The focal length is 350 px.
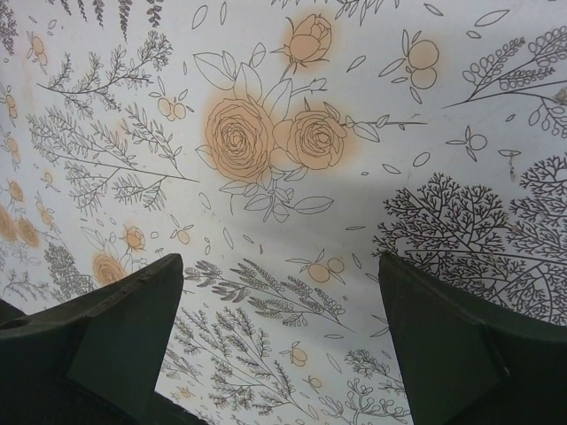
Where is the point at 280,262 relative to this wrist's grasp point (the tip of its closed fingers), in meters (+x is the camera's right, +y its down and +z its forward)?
(0.000, 0.005, 0.037)

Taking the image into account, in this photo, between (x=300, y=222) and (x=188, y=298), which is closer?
(x=300, y=222)

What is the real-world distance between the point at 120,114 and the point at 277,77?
106 millimetres

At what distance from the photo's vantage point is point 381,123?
13.7 centimetres

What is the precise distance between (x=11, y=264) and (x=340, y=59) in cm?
38.3

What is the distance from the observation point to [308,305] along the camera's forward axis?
188mm

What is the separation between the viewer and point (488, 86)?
0.384ft

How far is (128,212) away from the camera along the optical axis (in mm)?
230

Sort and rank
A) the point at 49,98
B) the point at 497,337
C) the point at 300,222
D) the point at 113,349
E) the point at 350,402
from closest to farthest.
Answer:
the point at 497,337, the point at 113,349, the point at 300,222, the point at 350,402, the point at 49,98

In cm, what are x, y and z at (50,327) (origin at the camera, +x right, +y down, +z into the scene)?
(-4.8, 2.3, 7.0)

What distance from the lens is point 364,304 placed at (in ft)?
0.561

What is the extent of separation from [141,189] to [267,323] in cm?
11.3

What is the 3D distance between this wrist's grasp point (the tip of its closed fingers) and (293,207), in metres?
0.032

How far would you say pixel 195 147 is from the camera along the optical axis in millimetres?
185

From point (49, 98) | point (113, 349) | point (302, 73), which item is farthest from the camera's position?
point (49, 98)

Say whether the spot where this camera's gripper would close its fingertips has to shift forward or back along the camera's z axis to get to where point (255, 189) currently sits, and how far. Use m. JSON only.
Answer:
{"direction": "forward", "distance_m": 0.027}

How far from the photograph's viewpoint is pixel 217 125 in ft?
0.568

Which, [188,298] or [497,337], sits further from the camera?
[188,298]

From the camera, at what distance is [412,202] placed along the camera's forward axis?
14.3 cm

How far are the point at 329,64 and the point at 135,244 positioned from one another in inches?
6.93

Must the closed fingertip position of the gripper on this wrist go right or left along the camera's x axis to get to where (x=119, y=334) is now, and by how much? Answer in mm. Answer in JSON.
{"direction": "left", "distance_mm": 42}

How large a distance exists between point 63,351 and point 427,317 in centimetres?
8.9

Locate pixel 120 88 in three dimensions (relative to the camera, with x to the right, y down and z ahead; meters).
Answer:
(-0.092, -0.072, 0.195)

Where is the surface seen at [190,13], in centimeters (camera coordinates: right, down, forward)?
(-4.3, -9.3, 15.8)

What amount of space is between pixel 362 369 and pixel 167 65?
18.8cm

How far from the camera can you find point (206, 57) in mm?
163

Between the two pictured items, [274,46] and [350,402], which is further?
[350,402]
